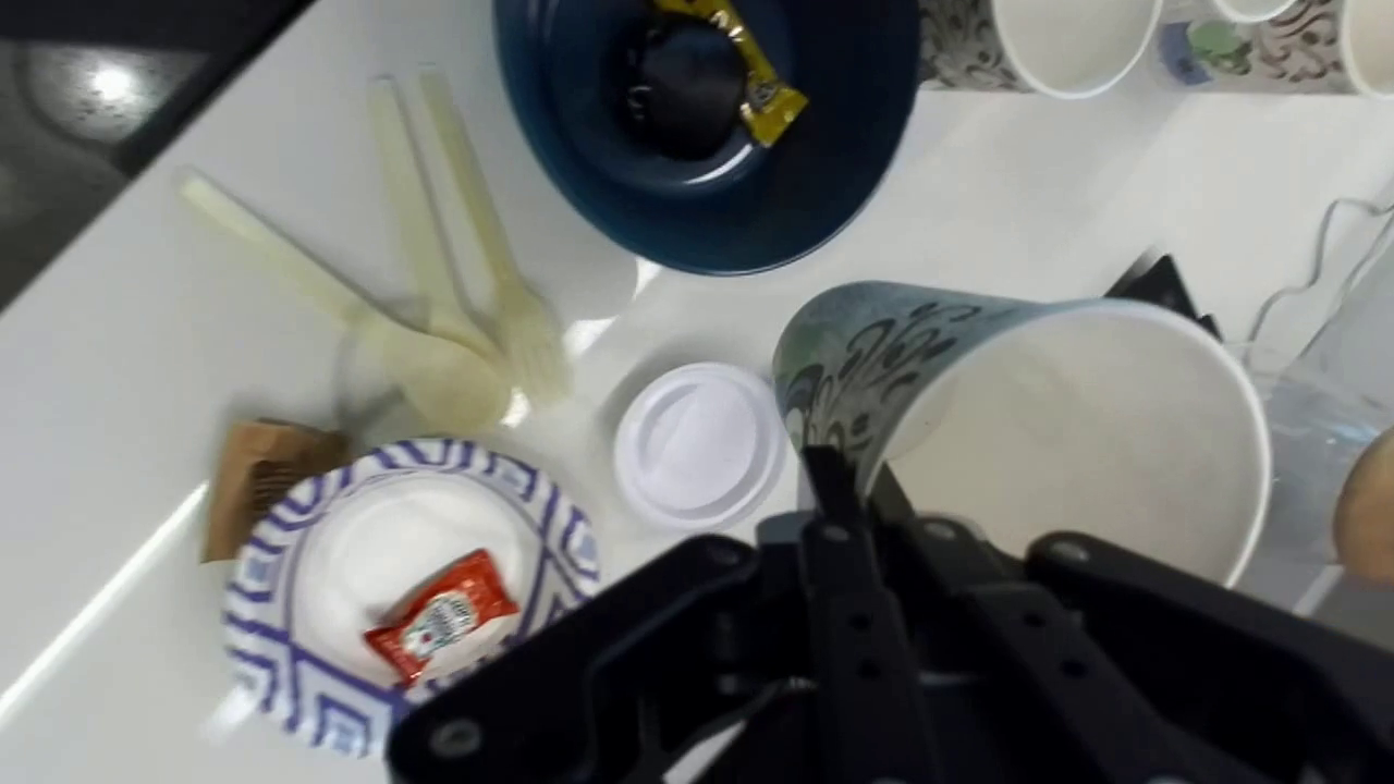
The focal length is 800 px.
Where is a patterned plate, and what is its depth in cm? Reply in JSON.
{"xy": [327, 562], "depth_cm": 35.2}
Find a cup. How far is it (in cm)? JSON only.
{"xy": [1058, 47], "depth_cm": 31.6}
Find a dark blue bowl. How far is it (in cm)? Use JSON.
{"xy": [723, 216], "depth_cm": 36.6}
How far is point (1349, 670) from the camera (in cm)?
9.5
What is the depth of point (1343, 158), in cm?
56.1
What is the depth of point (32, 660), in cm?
32.2
